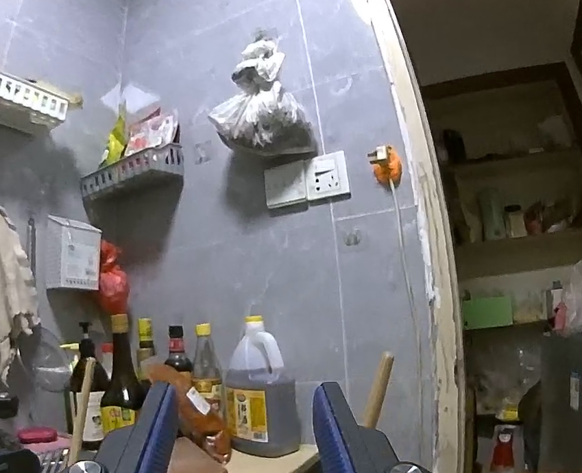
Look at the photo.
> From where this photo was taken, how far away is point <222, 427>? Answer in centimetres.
68.3 cm or so.
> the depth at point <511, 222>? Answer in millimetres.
The camera is 1815 mm from point <511, 222>.
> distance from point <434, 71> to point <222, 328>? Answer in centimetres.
Roughly 180.5 cm.
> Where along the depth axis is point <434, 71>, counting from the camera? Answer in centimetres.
The depth is 200.3 cm.
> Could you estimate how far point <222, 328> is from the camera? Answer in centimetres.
Point <222, 328> sits about 85.1 cm away.
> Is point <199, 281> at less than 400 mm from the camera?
nope
